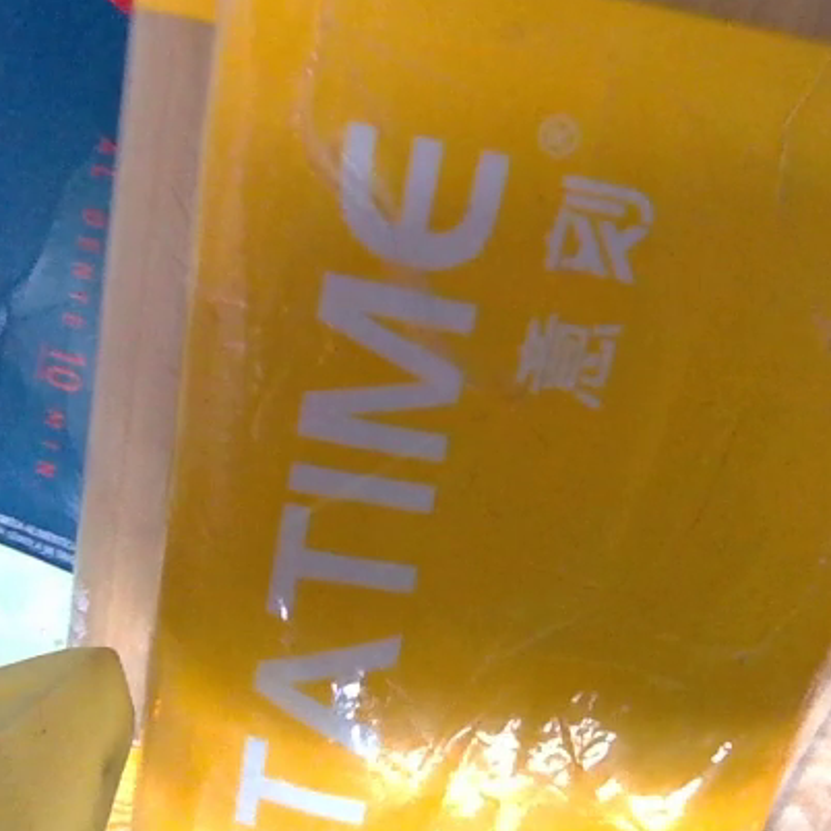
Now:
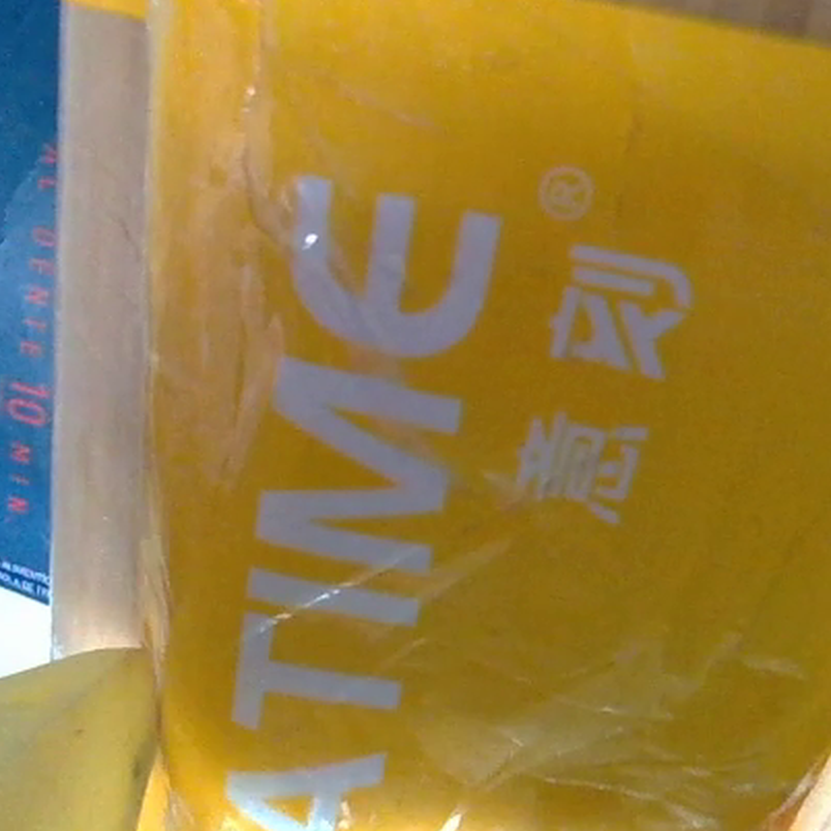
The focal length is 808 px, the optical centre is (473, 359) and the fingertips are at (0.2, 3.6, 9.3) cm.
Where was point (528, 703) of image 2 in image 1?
[525, 580]
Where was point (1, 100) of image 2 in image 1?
[64, 99]
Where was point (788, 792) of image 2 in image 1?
[746, 659]
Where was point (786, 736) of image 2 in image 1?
[743, 605]
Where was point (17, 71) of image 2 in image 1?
[81, 76]
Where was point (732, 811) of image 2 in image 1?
[698, 677]
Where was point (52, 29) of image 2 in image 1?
[119, 37]
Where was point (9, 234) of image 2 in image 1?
[61, 215]
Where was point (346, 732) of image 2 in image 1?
[367, 615]
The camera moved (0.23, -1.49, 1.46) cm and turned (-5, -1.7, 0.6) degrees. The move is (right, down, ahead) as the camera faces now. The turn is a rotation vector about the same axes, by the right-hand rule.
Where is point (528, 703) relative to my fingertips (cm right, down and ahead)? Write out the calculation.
In image 1: (525, 580)
Lens distortion: small
Without the rotation = (525, 580) rotated by (5, 1.7, -0.6) degrees = (550, 506)
Shift in y = 506 - 703 = -197 px
Pixels from centre = 506 - 359 = 147 px
Depth = (focal length × move down - pixels from centre × move ahead) / shift = (808 × (-1.49) - 147 × 1.46) / (-197) = (-1203.92 - 214.62) / (-197) = -1418.54 / (-197) = 7.2 cm
Right of the camera = (x - centre x) × depth / focal length = (528 - 473) × 7.2 / 808 = 0.5 cm
Down from the camera = (y - centre y) × depth / focal length = (703 - 359) × 7.2 / 808 = 3.1 cm
Offset = (right, down, depth) - fingertips = (0.5, 3.1, 7.2) - (0.2, 3.6, 9.3) = (0.3, -0.5, -2.1) cm
Is that point where the fingertips would close? maybe
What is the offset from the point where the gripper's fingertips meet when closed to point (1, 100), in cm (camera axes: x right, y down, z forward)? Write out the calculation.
In image 1: (64, 99)
Lens distortion: small
Without the rotation = (64, 99) rotated by (5, 1.7, -0.6) degrees = (78, 28)
Shift in x = 78 - 1 = 77 px
Pixels from centre = 78 - 473 = -395 px
Depth = (focal length × move right - pixels from centre × move ahead) / shift = (808 × 0.23 - (-395) × 1.46) / 77 = (185.84 - (-576.7)) / 77 = 762.54 / 77 = 9.9 cm
Right of the camera = (x - centre x) × depth / focal length = (1 - 473) × 9.9 / 808 = -5.8 cm
Down from the camera = (y - centre y) × depth / focal length = (100 - 359) × 9.9 / 808 = -3.2 cm
Offset = (right, down, depth) - fingertips = (-5.8, -3.2, 9.9) - (0.2, 3.6, 9.3) = (-6.0, -6.8, 0.6) cm
Is that point where the fingertips would close? no
